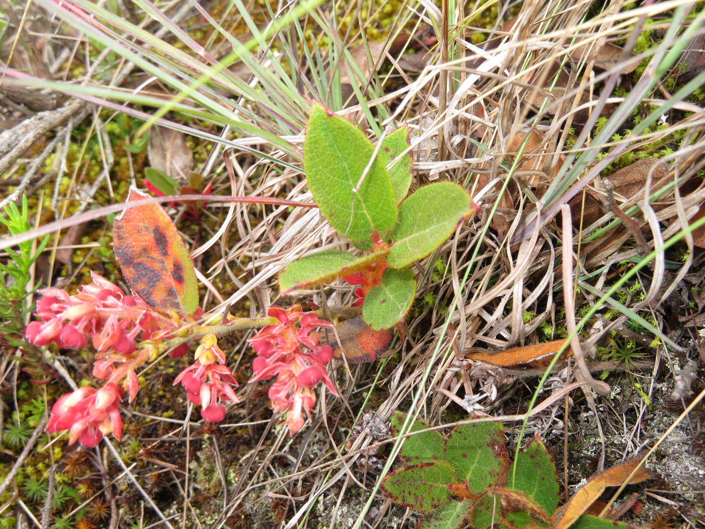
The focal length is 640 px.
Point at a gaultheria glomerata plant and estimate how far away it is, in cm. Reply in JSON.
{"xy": [280, 331], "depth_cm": 17.4}
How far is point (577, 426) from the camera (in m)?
0.190
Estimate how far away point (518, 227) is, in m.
0.197
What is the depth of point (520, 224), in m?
0.196
